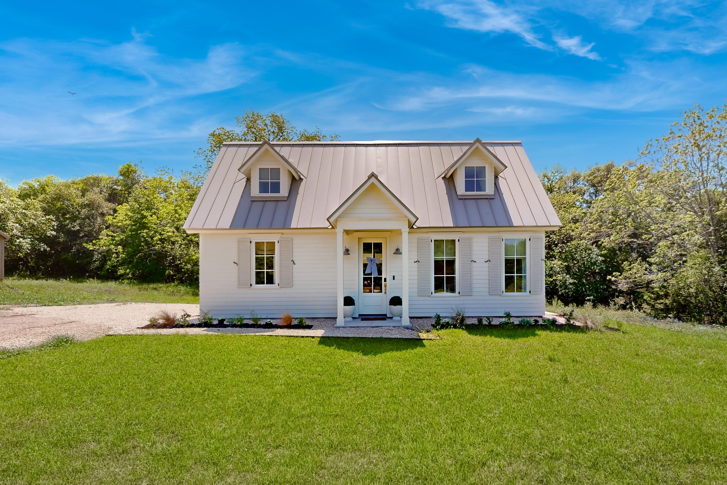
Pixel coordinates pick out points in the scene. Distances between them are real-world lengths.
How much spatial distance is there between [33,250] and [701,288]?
3961cm

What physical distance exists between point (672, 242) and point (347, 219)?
12.3m

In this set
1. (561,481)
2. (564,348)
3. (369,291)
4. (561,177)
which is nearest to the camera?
(561,481)

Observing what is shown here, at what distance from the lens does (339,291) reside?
1034 cm

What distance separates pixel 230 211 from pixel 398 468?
32.7ft

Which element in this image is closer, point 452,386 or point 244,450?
point 244,450

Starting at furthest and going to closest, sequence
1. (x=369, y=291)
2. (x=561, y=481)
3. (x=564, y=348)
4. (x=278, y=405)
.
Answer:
(x=369, y=291), (x=564, y=348), (x=278, y=405), (x=561, y=481)

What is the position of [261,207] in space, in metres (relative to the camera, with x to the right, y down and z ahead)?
(-3.37, -1.17, 12.33)

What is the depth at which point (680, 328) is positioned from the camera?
10.7 m

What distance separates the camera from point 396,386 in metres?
6.22

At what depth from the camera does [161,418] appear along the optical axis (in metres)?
5.09

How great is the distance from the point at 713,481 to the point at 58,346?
11634 mm

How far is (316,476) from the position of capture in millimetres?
3928

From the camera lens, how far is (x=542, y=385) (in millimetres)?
6301

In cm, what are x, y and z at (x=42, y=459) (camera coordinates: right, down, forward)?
(-364, 246, 421)

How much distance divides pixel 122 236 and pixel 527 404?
28.1 m

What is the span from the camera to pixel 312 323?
36.2 feet

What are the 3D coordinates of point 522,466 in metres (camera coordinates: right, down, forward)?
(1.77, 2.49, 4.14)

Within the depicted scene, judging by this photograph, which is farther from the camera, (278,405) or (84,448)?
(278,405)

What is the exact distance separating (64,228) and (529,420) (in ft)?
117

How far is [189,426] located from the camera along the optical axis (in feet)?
16.1

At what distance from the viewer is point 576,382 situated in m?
6.45

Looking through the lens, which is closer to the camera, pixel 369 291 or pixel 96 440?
pixel 96 440
